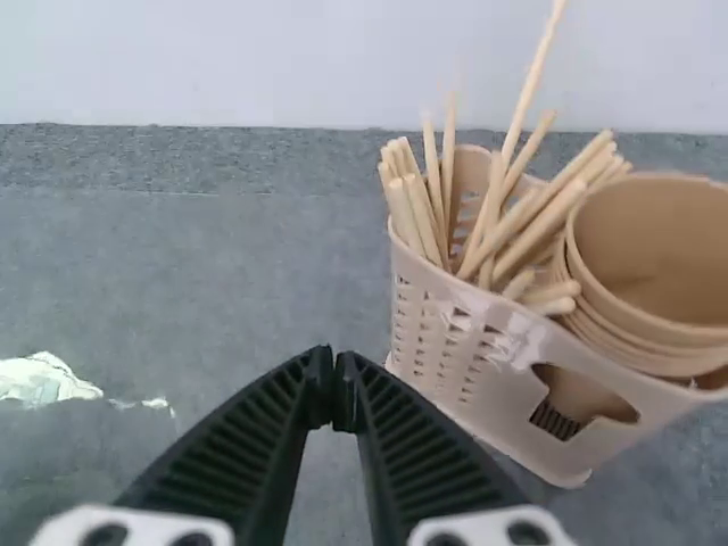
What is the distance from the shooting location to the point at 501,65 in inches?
17.16

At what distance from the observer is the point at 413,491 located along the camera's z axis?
83mm

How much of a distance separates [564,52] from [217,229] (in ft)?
1.041

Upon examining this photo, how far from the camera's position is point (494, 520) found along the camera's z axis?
0.073 m

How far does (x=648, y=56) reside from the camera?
41.6cm

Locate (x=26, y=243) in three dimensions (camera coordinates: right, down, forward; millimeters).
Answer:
(-277, -20, 433)

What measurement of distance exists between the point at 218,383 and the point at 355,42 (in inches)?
11.48

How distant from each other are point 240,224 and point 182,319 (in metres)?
0.095

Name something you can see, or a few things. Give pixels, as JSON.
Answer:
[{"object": "paper cups", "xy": [648, 262]}, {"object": "wooden chopsticks", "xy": [502, 216]}]

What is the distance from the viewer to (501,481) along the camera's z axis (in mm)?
84

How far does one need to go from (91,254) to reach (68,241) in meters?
0.027

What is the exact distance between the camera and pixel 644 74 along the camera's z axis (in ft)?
1.407

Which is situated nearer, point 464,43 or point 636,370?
point 636,370

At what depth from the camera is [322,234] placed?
1.402 ft

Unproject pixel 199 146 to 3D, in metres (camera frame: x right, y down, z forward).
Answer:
(-0.150, -0.115, 0.489)

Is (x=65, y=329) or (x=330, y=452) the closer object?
(x=330, y=452)

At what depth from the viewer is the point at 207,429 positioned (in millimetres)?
95

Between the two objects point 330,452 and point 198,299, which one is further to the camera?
point 198,299
